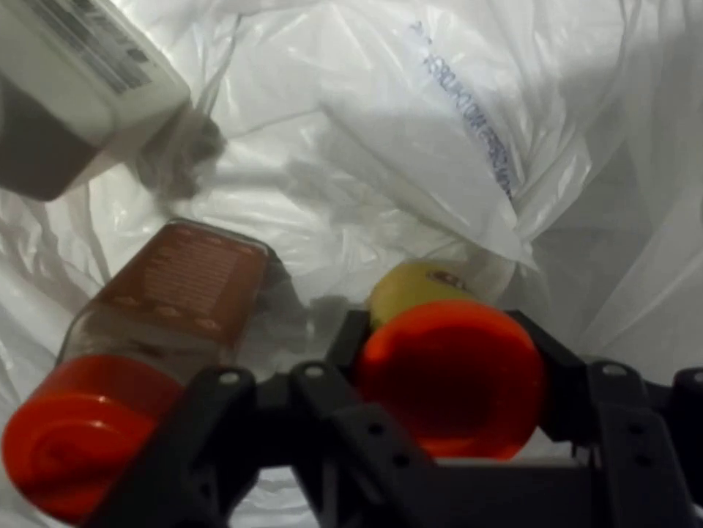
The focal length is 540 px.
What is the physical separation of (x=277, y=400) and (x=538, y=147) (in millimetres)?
125

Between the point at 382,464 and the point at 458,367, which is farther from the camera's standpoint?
the point at 458,367

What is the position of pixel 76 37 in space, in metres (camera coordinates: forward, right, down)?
(0.136, -0.070, -0.058)

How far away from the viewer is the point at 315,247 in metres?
0.207

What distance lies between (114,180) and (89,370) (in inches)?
3.90

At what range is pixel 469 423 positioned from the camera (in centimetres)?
14.1

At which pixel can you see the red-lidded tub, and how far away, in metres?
[450,369], 0.137 metres

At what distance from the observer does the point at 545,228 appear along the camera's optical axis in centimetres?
19.2

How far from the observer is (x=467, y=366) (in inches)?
5.38

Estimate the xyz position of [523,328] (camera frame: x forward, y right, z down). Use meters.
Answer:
(0.149, 0.047, 0.018)

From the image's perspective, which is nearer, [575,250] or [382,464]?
[382,464]

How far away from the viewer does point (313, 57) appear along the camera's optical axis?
0.179 m

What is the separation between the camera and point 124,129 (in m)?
0.134

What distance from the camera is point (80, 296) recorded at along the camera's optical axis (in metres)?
0.205

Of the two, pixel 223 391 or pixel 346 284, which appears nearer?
pixel 223 391

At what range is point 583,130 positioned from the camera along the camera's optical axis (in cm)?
18.2

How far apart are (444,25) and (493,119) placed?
0.034m

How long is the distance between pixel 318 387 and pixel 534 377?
0.180 feet
